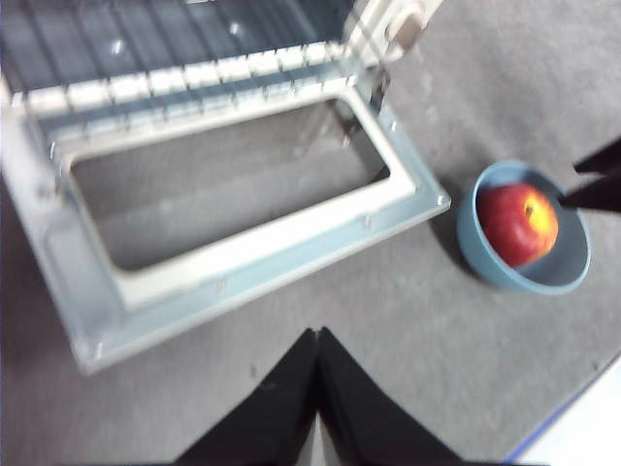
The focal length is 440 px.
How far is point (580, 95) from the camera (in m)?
0.60
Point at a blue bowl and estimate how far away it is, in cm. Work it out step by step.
Position in the image: (559, 271)
Opposite edges: (467, 195), (585, 274)
Size in pixels = sqrt((585 - 467)^2 + (274 - 195)^2) = 142 px
Real size: about 12.1 cm
Distance from the camera = focal length * real size / size in pixels = 440 * 12.1 / 142 = 37.5 cm
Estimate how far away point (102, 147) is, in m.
0.30
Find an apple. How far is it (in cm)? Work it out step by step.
Position in the image: (518, 220)
Opposite edges: (505, 186), (534, 259)
Size in pixels = sqrt((534 - 505)^2 + (259 - 186)^2) = 79 px
Real size: about 6.7 cm
Distance from the camera = focal length * real size / size in pixels = 440 * 6.7 / 79 = 37.3 cm
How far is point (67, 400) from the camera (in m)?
0.26
